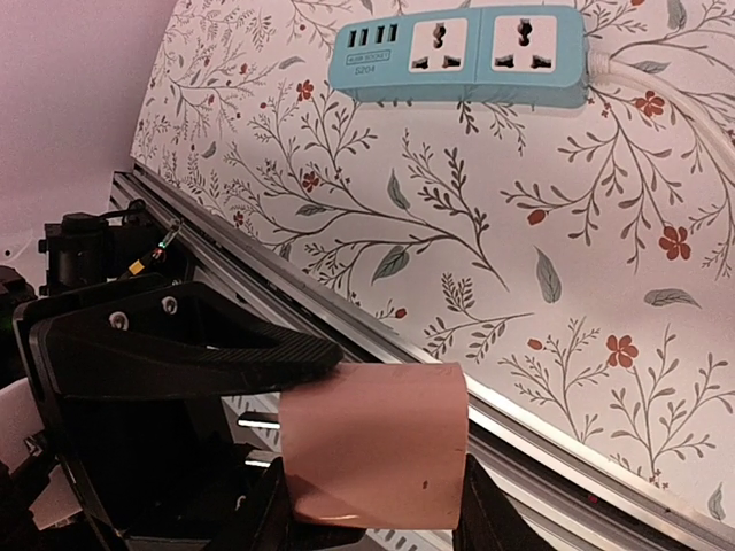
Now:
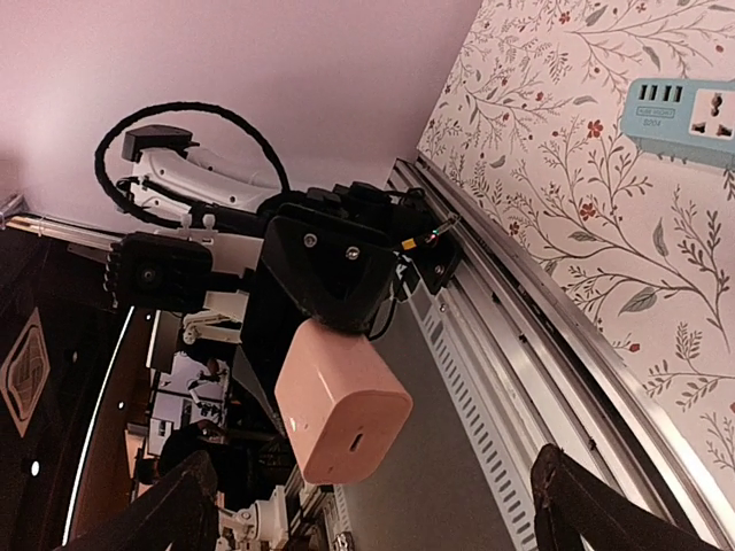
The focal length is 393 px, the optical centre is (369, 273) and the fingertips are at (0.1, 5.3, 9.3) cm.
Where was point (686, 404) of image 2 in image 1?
[478, 355]
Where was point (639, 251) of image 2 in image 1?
[376, 211]
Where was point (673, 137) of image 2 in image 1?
[391, 79]
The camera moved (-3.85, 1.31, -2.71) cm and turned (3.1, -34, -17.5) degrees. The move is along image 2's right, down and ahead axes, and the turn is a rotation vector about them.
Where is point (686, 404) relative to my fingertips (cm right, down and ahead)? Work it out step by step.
In image 1: (478, 355)
Lens distortion: too large to triangulate
Estimated depth ≈ 17.8 cm
Right of the camera ≈ 19.6 cm
Down from the camera ≈ 8.1 cm
From the fingertips = (right, down, depth) − fingertips = (19.6, 8.1, 17.8) − (0.1, 5.3, 9.3) = (19.5, 2.8, 8.5) cm
Between the fingers? no
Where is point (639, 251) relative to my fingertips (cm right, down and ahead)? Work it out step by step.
In image 1: (376, 211)
Lens distortion: too large to triangulate
Estimated depth ≈ 23.7 cm
Right of the camera ≈ 19.4 cm
Down from the camera ≈ -1.5 cm
From the fingertips = (right, down, depth) − fingertips = (19.4, -1.5, 23.7) − (0.1, 5.3, 9.3) = (19.3, -6.8, 14.4) cm
Between the fingers? no
